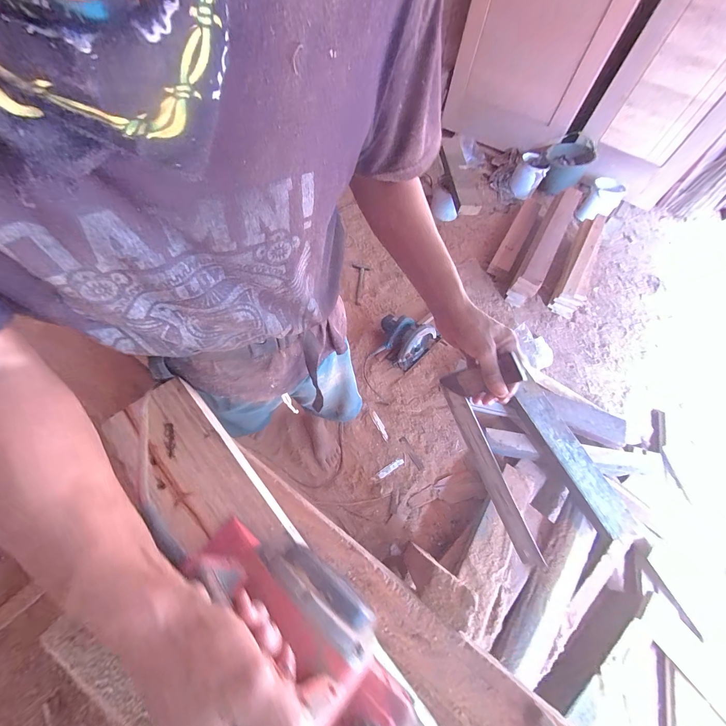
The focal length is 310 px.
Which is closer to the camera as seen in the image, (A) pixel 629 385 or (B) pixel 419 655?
(B) pixel 419 655

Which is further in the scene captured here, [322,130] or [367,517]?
[367,517]

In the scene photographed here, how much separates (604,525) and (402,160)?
1.119 m

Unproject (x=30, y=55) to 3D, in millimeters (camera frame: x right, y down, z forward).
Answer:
(-102, -95, 94)

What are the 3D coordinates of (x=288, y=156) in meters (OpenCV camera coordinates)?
(-0.046, -0.126, 0.186)

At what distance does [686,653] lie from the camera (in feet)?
2.706

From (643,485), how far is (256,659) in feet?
4.292

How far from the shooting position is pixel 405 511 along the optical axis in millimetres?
1056

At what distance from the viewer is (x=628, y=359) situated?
1363 mm

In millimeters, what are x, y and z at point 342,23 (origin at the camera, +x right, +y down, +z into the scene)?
(-11, -179, 161)

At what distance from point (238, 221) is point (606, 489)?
4.004 feet

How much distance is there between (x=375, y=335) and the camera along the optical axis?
1399mm

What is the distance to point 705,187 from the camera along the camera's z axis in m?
1.536

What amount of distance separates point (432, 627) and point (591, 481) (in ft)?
2.718

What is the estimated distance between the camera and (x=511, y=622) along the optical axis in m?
0.844

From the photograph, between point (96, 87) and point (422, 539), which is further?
point (422, 539)

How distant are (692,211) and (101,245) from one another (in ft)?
7.726

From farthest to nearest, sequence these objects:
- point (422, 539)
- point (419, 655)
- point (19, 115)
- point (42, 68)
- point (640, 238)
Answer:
1. point (640, 238)
2. point (422, 539)
3. point (419, 655)
4. point (19, 115)
5. point (42, 68)

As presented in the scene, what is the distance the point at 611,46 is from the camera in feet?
4.308

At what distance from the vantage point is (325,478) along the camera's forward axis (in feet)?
3.830

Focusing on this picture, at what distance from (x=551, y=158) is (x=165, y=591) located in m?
2.267

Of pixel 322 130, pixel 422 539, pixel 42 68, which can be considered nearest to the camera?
pixel 42 68

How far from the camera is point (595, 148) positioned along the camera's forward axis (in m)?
1.580
